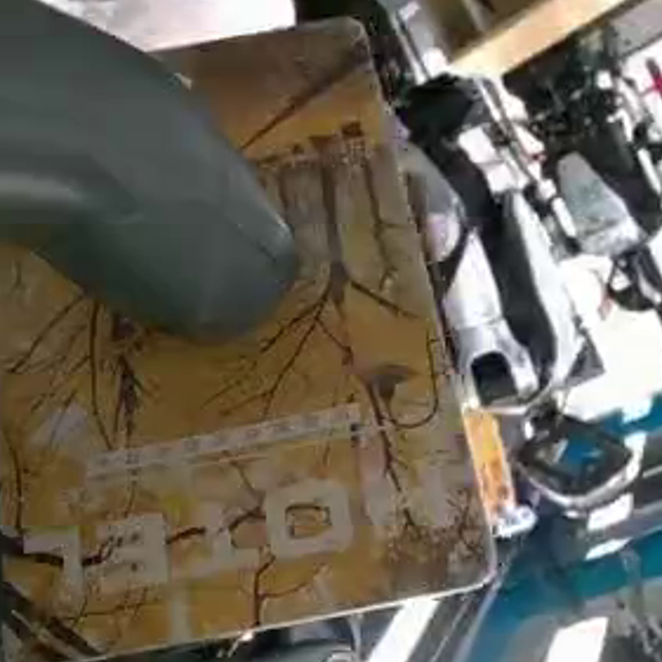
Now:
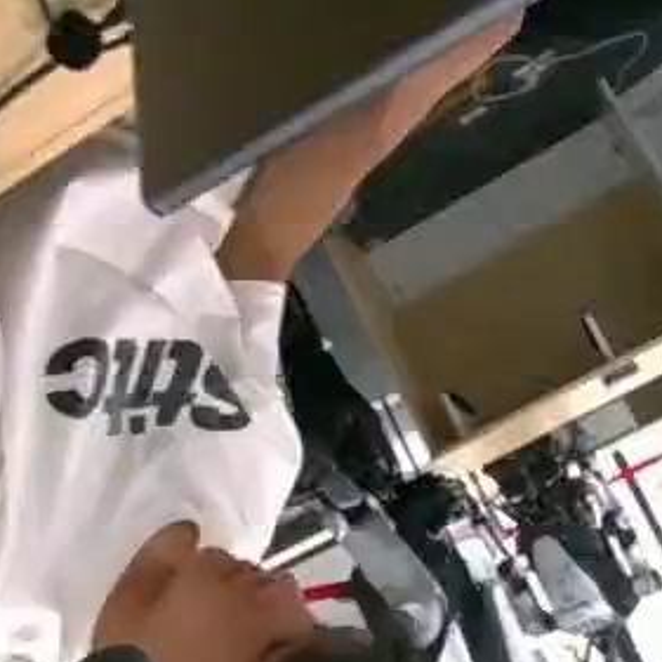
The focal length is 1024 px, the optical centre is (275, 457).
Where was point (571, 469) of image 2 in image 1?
[600, 79]
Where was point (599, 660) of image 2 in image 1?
[623, 283]
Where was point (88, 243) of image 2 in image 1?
out of view
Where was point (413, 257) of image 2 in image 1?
out of view
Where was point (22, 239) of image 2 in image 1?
out of view
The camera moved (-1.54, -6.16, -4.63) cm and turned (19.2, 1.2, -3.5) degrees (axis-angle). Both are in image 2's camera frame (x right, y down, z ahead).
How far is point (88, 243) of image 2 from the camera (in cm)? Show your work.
Match in image 1: out of view, so can't triangulate
Depth ≈ 78.2 cm
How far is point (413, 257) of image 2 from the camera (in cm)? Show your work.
Match in image 1: out of view, so can't triangulate
Depth ≈ 312.5 cm
